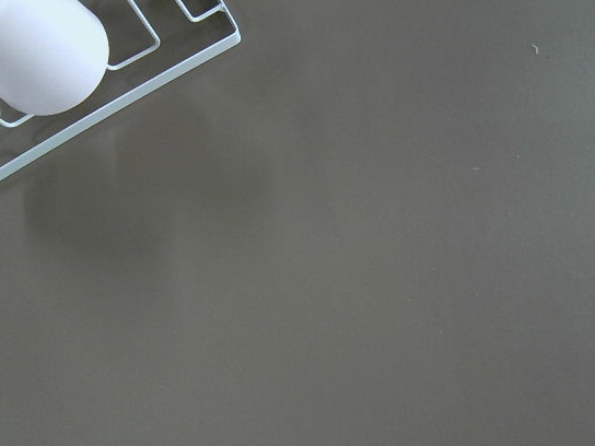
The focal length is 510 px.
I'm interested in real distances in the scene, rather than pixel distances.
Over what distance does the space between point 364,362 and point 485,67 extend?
0.782 feet

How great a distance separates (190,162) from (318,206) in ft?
0.336

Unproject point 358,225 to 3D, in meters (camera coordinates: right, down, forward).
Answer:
(0.044, 0.002, 0.372)

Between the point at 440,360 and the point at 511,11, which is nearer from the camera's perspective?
the point at 440,360

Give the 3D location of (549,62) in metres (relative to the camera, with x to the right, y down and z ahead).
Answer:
(0.192, -0.122, 0.384)

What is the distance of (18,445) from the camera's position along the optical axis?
14.22 inches

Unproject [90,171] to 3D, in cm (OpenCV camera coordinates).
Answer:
(-15.7, -4.0, 38.8)

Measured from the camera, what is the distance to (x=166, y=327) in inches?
14.50

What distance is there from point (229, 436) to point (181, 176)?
0.624 ft

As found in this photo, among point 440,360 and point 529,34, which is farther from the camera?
point 529,34

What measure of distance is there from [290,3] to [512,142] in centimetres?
20.2

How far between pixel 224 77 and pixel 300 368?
0.742 ft

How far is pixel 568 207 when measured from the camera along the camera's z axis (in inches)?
14.46

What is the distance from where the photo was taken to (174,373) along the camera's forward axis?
36.3 cm

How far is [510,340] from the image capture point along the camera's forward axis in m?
0.356

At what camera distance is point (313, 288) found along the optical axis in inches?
14.46

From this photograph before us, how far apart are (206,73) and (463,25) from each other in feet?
0.664

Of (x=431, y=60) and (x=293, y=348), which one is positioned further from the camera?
(x=431, y=60)

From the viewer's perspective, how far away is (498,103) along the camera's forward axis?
1.249 feet

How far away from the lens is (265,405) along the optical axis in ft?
1.173

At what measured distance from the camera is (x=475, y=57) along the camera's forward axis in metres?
0.387
